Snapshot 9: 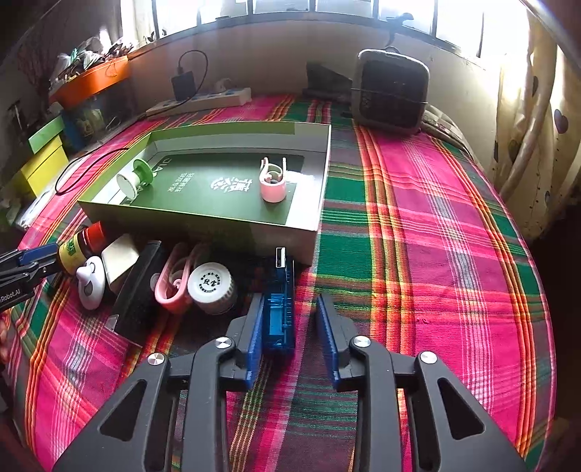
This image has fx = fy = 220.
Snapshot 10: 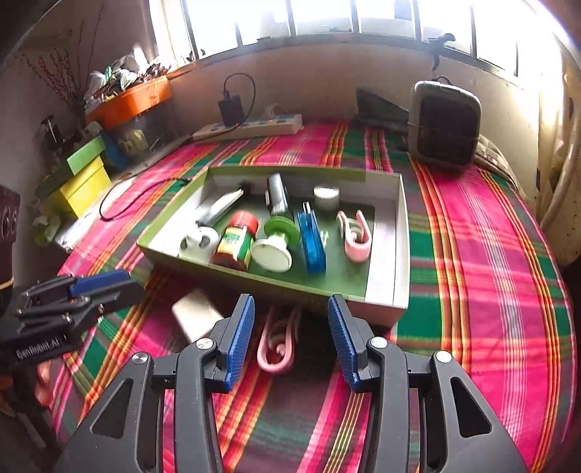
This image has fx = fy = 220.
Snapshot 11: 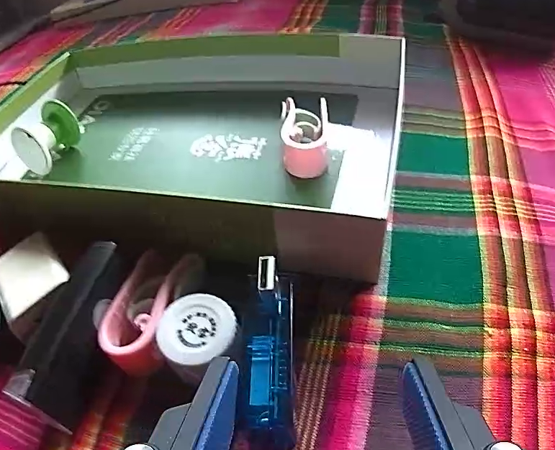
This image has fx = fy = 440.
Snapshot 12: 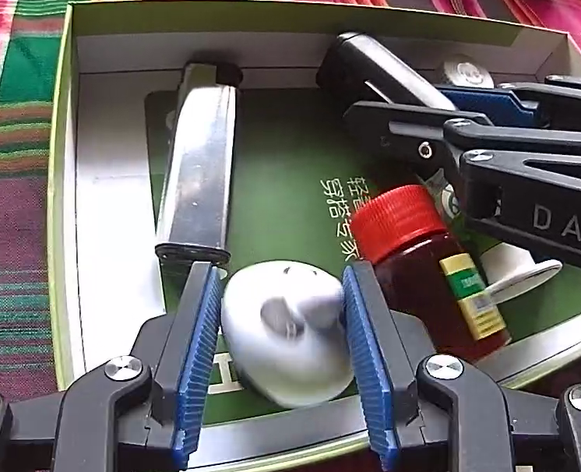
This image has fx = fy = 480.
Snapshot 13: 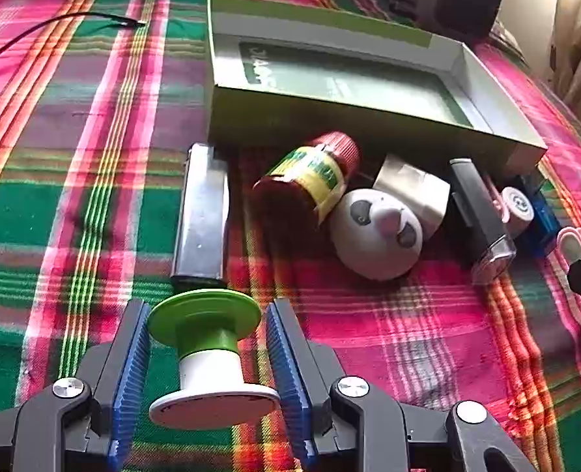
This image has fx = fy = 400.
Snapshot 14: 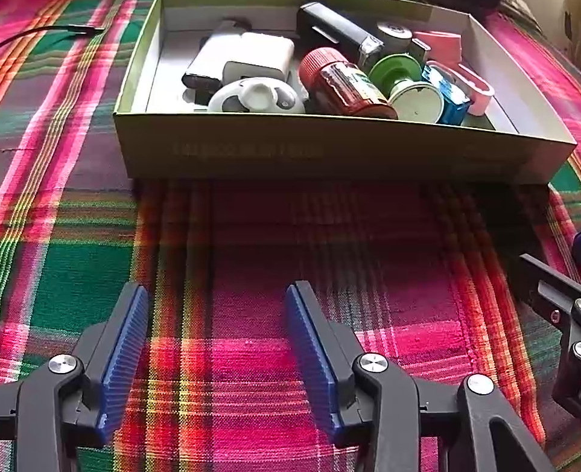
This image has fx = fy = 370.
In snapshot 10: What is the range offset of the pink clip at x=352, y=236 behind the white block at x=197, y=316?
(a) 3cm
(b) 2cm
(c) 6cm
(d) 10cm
a
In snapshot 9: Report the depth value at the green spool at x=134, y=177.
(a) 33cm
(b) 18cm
b
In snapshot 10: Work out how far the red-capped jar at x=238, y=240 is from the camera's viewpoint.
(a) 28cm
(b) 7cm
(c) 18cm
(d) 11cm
c
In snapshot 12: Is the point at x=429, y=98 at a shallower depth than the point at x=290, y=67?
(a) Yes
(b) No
a
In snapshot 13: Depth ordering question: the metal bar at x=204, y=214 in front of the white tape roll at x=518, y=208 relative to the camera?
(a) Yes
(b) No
a
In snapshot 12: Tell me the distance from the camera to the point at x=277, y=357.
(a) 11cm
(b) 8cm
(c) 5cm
a
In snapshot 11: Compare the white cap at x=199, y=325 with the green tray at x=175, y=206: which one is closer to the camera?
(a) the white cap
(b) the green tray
a
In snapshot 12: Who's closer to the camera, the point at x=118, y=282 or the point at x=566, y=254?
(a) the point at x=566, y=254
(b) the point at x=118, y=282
a
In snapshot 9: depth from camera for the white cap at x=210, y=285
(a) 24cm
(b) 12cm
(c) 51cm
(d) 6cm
b
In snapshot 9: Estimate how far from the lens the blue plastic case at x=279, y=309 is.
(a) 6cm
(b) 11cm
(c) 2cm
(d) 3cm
b
